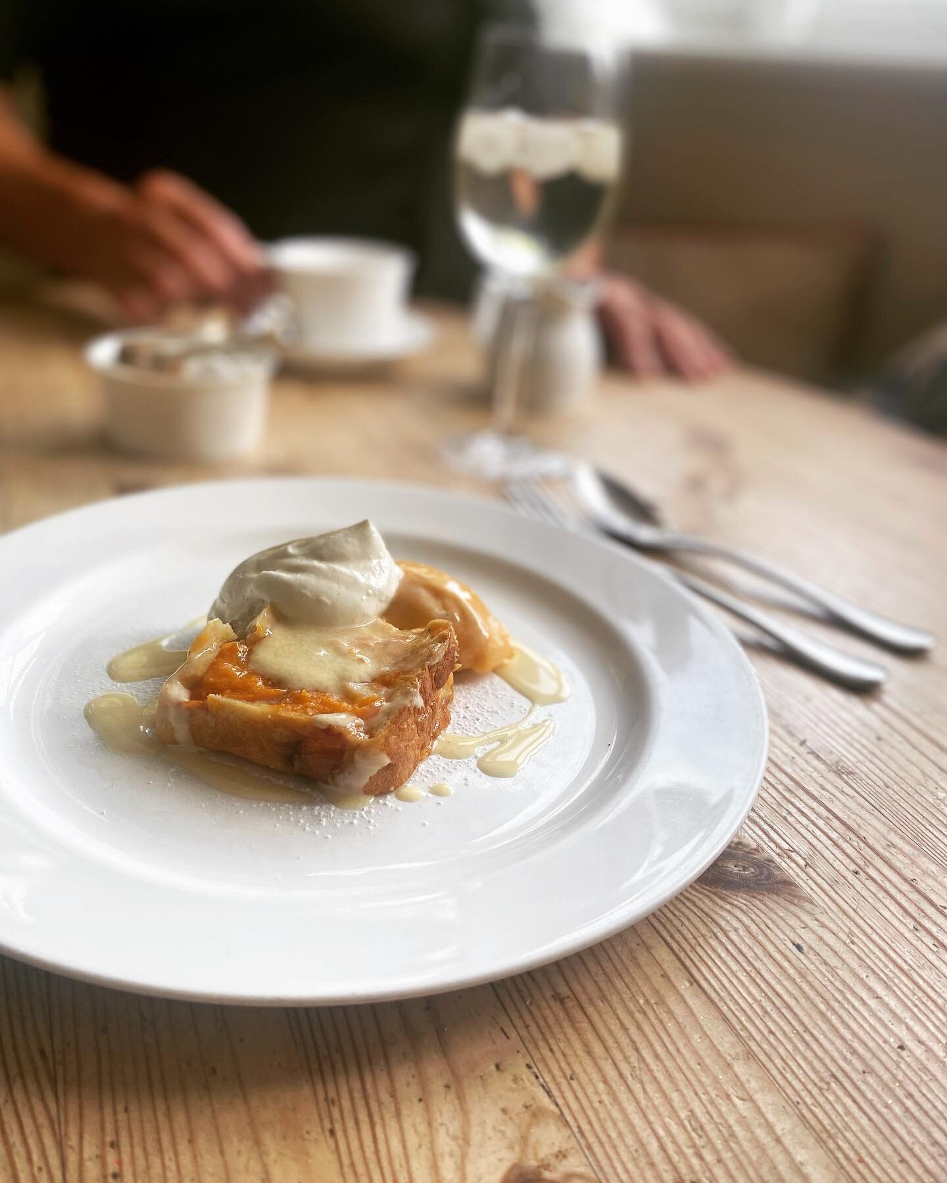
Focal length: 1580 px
the stemmed water glass seen at (529, 195) width across - 0.071 metres
width of the white coffee cup seen at (344, 290) - 0.083 metres
the stemmed water glass seen at (529, 195) len - 0.207 metres
longest side of the small white ramekin seen at (180, 405) - 0.090 metres
the dessert on plate seen at (329, 662) real width - 0.120 metres
